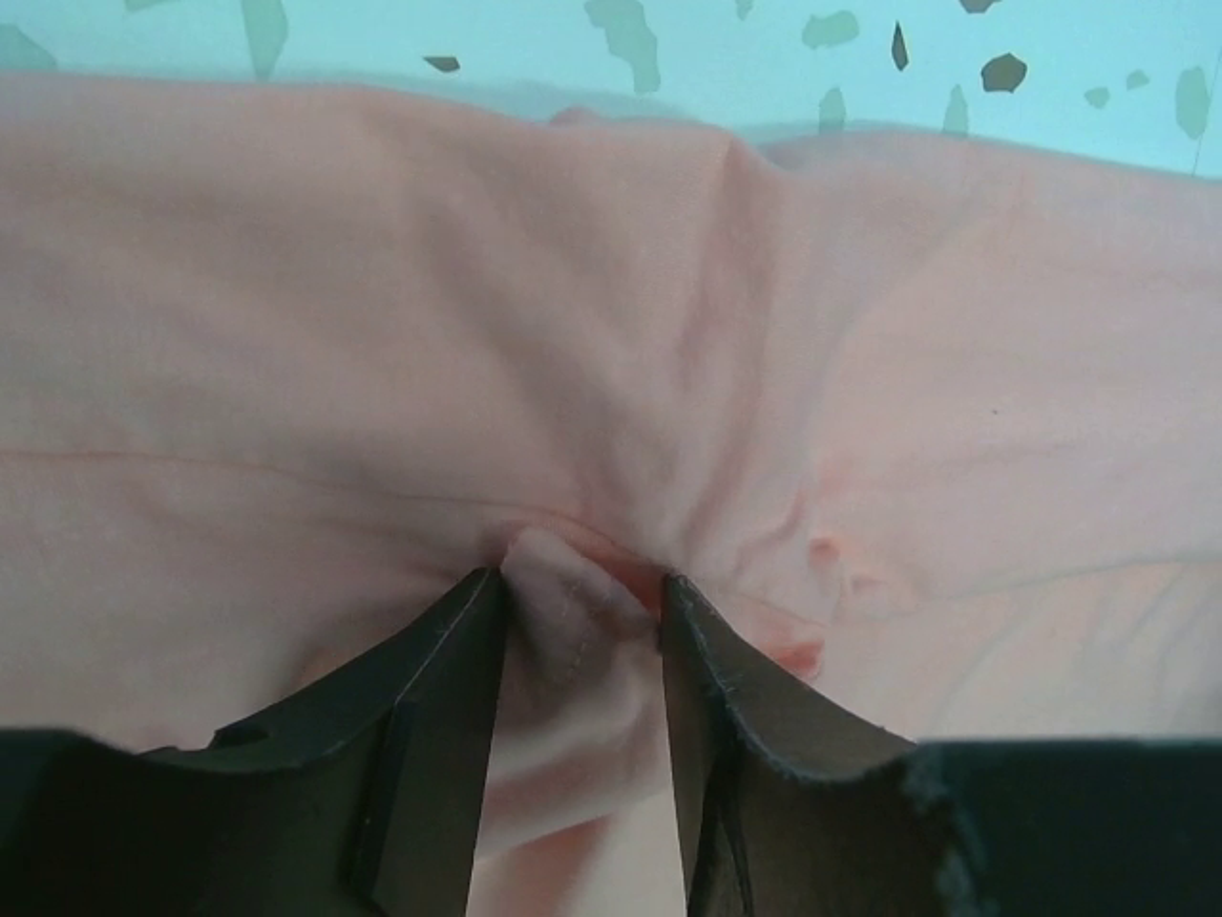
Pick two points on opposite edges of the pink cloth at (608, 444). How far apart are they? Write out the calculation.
Physical size ≈ 15.8 cm
Edge pixels: (591, 850), (623, 124)
Size in the image = √((623 - 591)² + (850 - 124)²) = 727 px
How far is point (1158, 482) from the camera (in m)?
0.227
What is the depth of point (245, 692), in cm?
13.4
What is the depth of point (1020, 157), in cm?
17.5
